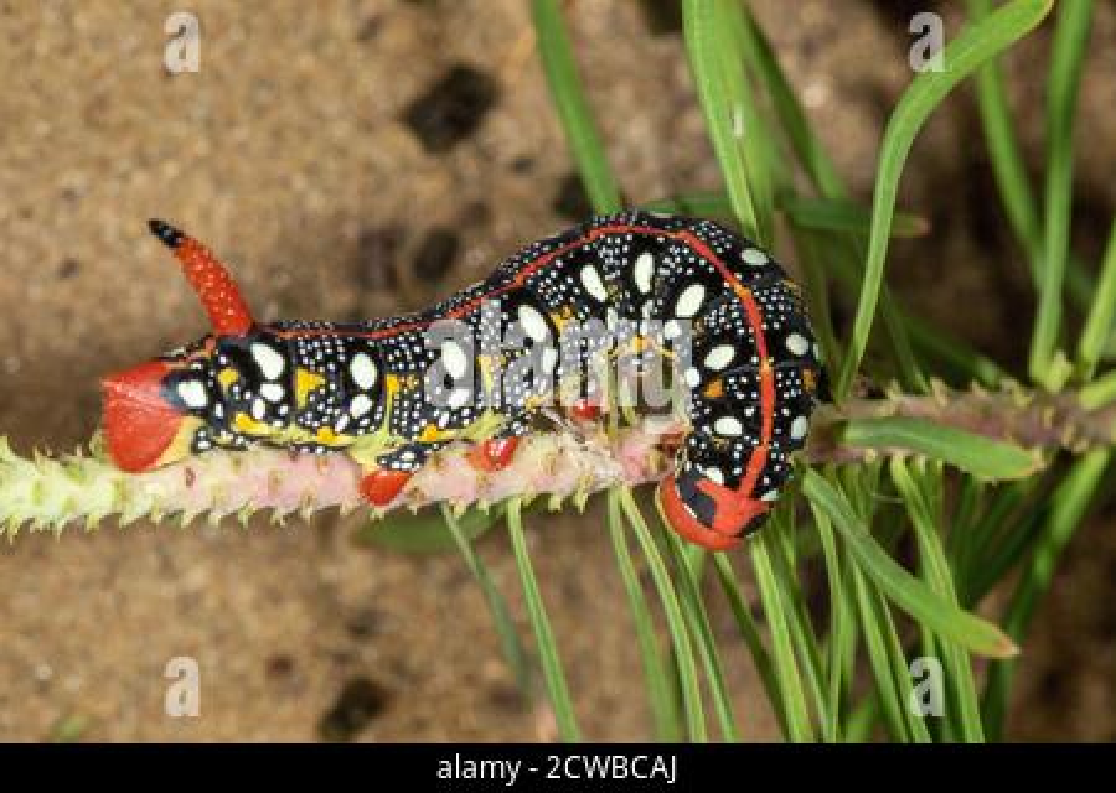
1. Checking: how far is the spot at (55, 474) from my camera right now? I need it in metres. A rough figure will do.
0.14
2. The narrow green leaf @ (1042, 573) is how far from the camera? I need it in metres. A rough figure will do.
0.18
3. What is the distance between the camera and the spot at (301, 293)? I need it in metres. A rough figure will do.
0.21
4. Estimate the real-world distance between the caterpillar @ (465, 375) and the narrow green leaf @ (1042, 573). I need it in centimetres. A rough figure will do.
5
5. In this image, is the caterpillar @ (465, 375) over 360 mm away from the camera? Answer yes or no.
no
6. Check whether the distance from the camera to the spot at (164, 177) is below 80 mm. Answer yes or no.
no
